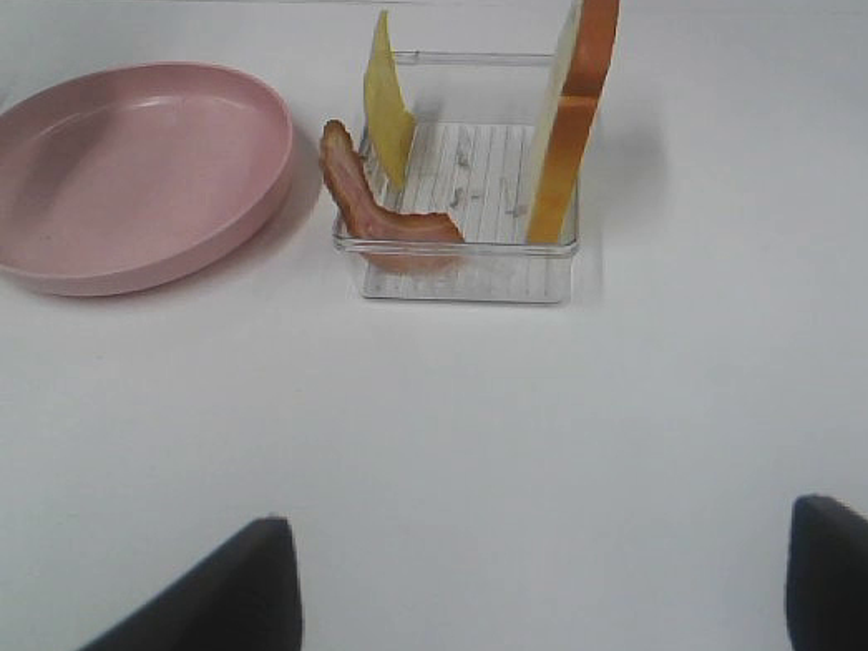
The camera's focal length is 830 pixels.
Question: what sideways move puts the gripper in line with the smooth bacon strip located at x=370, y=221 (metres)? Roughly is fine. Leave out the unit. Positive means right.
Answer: -0.08

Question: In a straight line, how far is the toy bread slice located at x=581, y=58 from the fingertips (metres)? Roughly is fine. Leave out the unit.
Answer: 0.34

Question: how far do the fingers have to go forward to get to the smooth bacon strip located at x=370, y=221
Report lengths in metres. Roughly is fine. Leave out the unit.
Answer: 0.35

